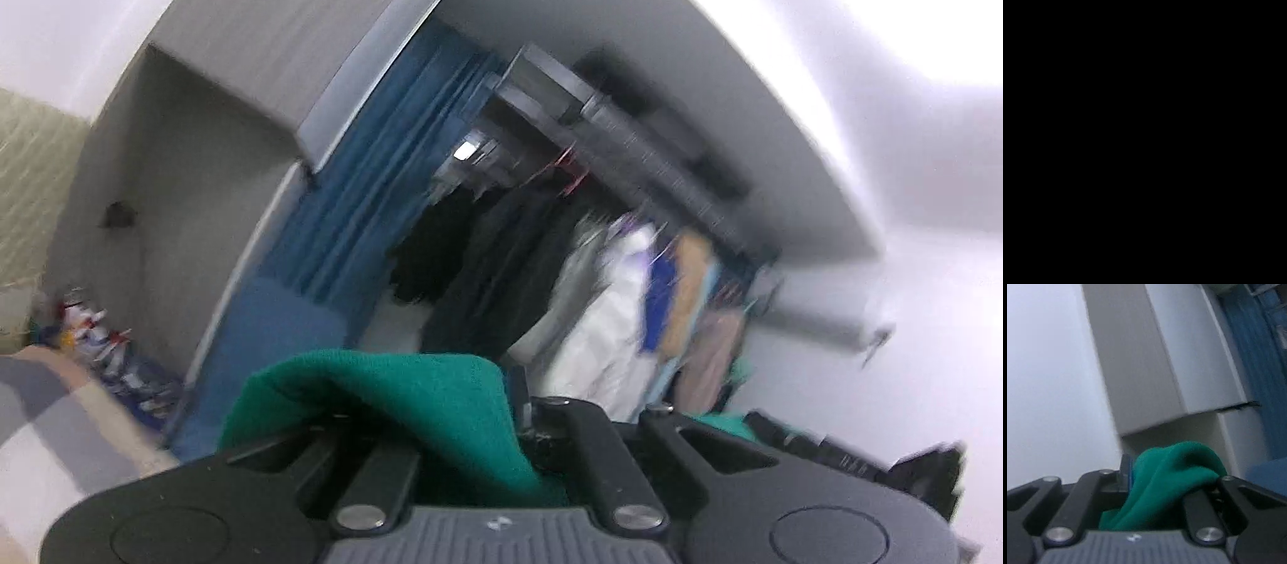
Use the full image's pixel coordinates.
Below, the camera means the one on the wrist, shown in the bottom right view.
the blue curtain at (1262, 393) depth from viewpoint: 7.1 ft
depth at the spot at (1175, 319): 4.6 ft
the grey cupboard at (1141, 348) z-depth: 4.3 ft
the spot at (1075, 540) camera depth: 0.2 ft
